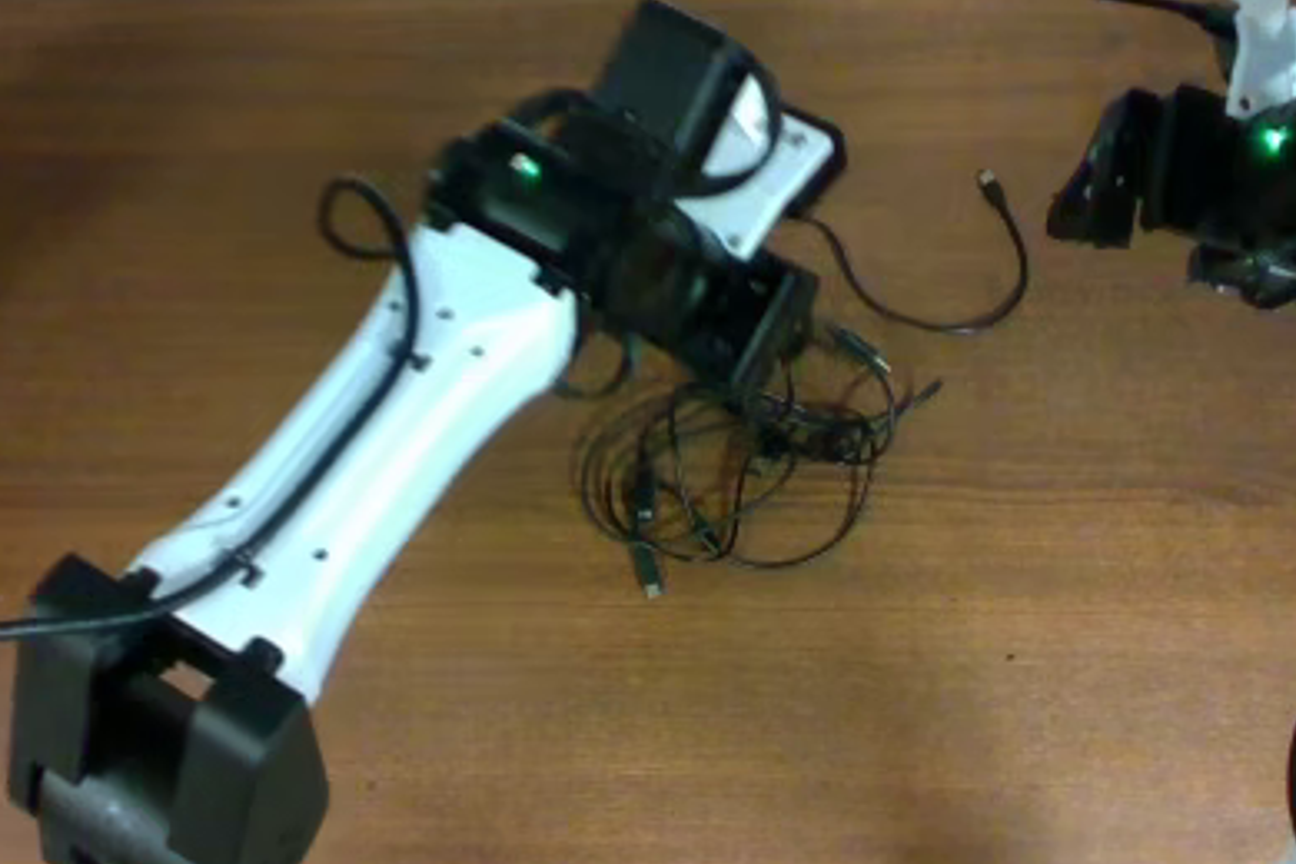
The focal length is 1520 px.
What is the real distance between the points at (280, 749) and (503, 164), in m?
0.231
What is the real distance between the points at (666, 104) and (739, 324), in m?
0.135
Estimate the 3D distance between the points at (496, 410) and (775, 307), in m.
0.196
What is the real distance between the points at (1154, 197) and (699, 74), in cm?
20.6
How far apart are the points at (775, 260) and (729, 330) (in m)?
0.038
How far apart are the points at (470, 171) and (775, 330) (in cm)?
21.3
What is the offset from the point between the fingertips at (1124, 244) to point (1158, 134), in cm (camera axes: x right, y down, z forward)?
-1.5, -3.7, -8.2
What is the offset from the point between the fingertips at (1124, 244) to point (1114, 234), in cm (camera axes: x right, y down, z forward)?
-3.6, 0.7, -8.7
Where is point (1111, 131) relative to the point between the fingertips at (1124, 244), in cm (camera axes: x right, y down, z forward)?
-3.6, -3.9, -8.1
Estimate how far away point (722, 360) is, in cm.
70.7
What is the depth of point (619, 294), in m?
0.572
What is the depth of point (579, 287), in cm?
54.7
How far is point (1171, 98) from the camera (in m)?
0.653
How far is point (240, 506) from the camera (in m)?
0.488
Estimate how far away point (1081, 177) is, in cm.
71.2
